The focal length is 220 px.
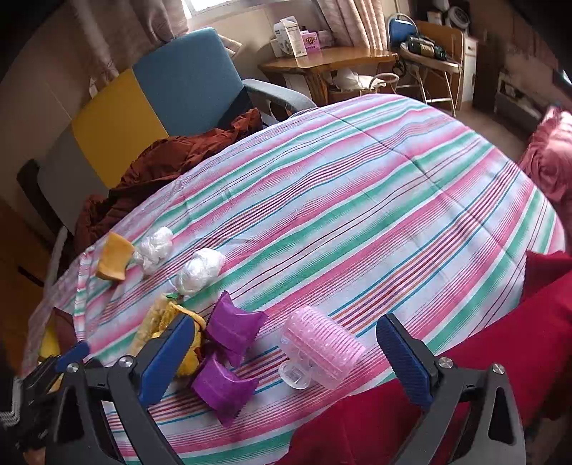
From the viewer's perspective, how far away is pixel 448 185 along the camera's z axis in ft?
0.748

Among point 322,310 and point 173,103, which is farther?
point 173,103

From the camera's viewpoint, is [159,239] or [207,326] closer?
[207,326]

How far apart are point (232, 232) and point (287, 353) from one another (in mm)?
170

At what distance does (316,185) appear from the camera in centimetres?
28.0

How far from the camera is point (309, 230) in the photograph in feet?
0.813

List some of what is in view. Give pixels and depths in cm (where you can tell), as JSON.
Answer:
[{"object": "wooden table", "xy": [332, 57]}, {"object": "pink pillow", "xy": [550, 153]}, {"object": "red cloth", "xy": [393, 422]}, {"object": "pink hair roller", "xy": [322, 346], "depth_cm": 15.0}]

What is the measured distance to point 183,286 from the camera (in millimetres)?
214

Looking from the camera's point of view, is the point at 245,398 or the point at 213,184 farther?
the point at 213,184

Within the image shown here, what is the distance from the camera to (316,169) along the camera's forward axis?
0.973ft

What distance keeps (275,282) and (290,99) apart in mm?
524

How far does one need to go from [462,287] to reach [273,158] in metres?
0.322

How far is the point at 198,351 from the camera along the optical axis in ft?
0.600

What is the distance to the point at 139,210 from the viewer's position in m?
0.383

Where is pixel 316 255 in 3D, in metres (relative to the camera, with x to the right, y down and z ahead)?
(0.033, 0.005, 0.229)

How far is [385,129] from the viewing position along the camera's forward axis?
1.039 ft

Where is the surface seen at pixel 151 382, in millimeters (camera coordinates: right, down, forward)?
(-50, 49, 60)

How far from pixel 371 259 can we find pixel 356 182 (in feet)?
0.375
